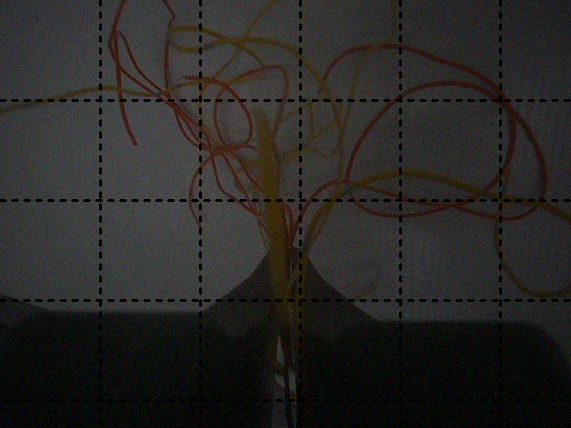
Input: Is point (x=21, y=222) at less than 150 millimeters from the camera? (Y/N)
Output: N
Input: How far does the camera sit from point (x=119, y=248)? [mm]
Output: About 303 millimeters
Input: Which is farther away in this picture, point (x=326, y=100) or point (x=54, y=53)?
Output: Point (x=54, y=53)
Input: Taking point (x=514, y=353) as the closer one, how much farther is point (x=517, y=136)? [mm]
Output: About 128 millimeters
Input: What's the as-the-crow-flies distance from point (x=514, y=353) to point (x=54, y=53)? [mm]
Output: About 337 millimeters
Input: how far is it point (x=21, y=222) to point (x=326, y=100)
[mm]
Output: About 345 millimeters
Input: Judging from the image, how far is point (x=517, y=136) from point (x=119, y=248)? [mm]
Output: About 299 millimeters
